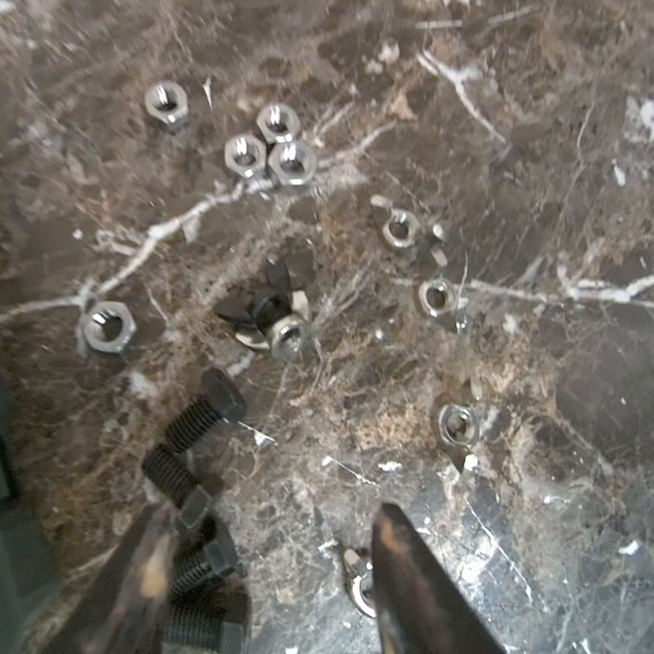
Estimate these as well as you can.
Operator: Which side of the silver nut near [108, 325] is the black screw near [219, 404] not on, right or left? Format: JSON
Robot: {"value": "left"}
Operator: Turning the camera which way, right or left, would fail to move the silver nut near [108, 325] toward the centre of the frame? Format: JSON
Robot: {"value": "right"}
